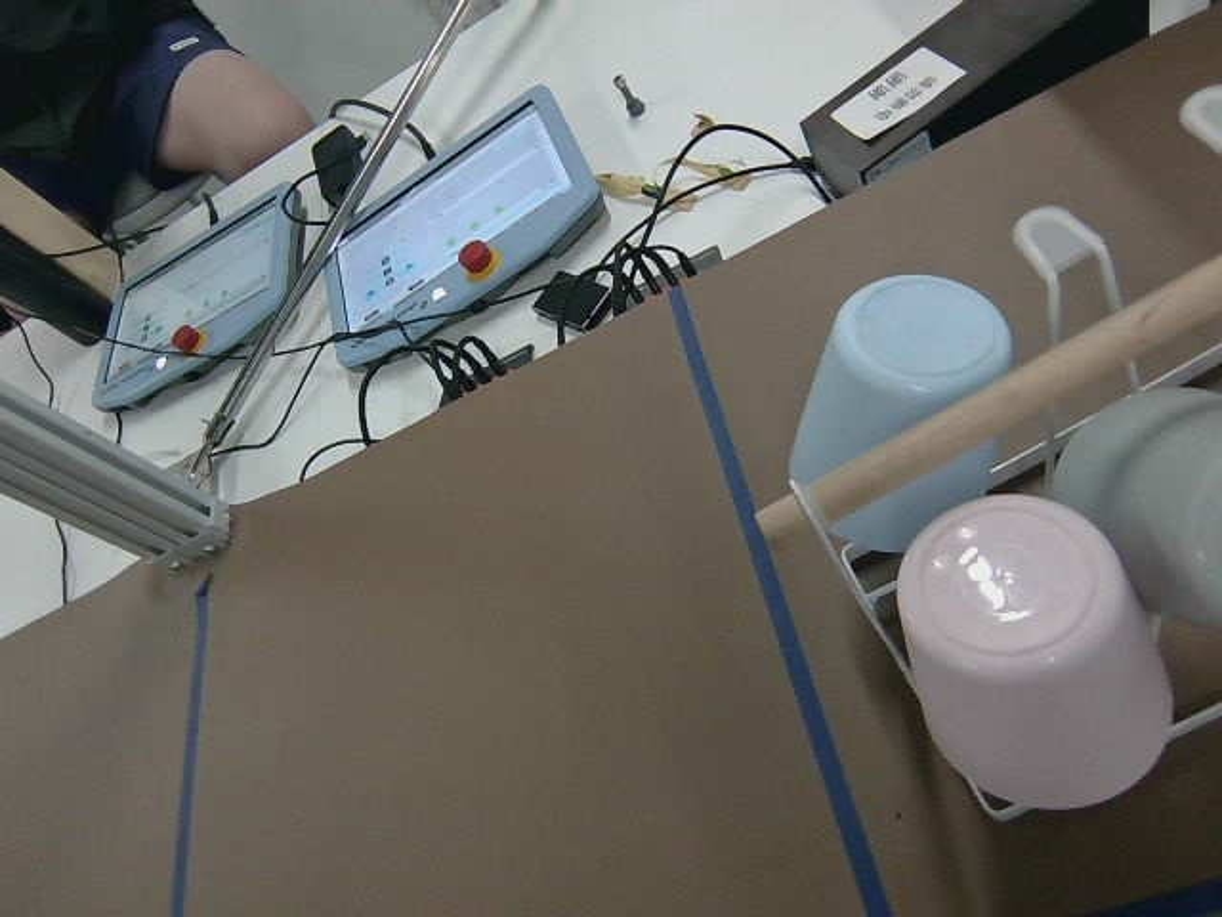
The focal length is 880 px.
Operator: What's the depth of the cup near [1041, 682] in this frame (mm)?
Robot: 223 mm
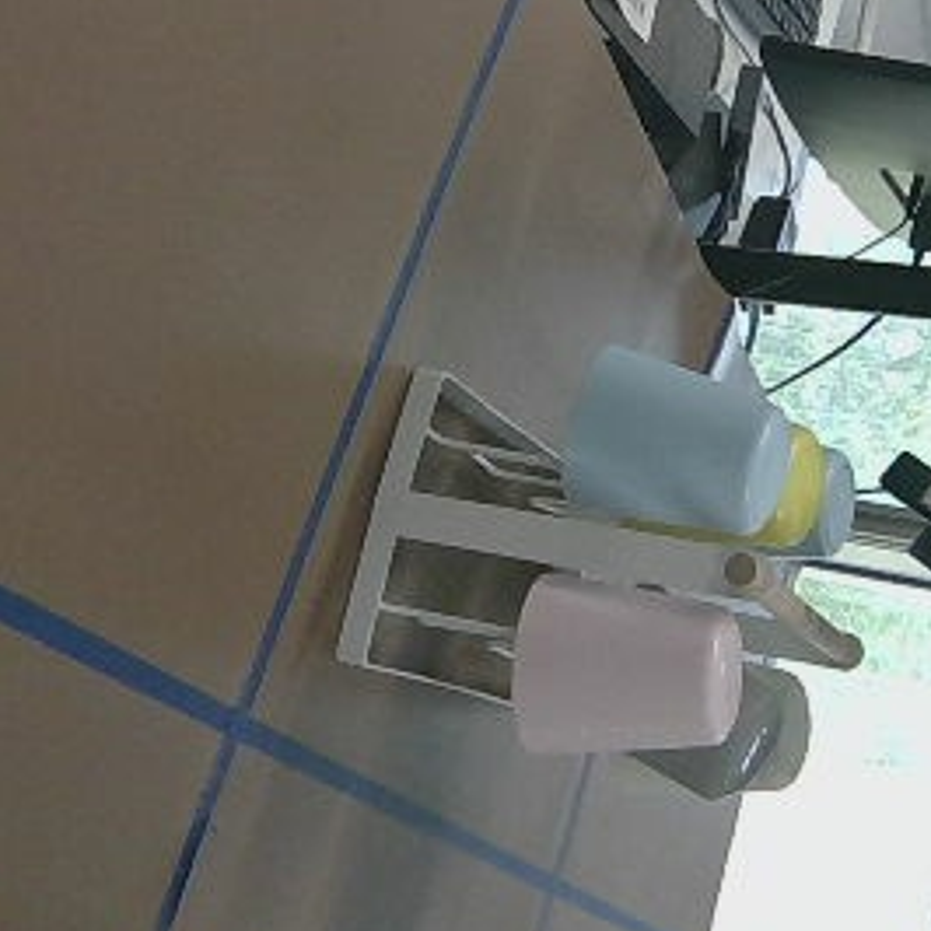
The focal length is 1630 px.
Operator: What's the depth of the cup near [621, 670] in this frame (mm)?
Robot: 662 mm
